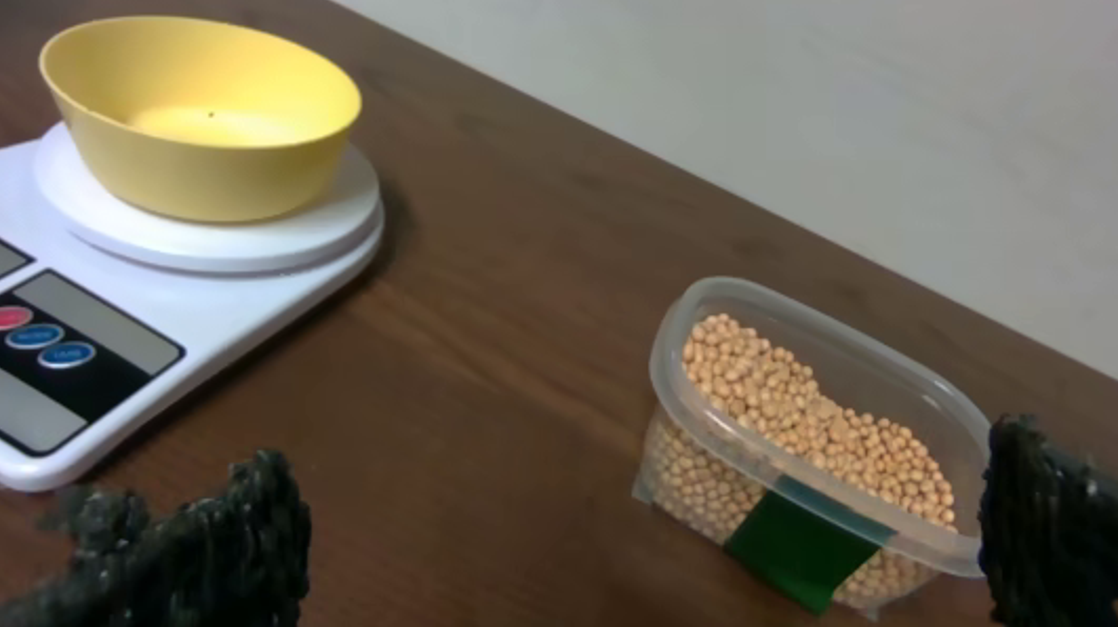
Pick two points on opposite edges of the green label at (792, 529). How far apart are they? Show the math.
Real size ≈ 4.5 cm
Edge pixels: (759, 503), (851, 574)
Size in pixels = sqrt((851 - 759)^2 + (574 - 503)^2) = 116 px
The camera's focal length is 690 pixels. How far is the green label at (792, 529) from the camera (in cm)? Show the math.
Distance = focal length * real size / size in pixels = 690 * 4.5 / 116 = 26.8 cm
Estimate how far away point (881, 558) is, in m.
0.255
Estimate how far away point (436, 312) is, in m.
0.352
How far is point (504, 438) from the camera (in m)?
0.302
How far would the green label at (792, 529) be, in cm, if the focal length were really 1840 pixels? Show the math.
Distance = focal length * real size / size in pixels = 1840 * 4.5 / 116 = 71.4 cm
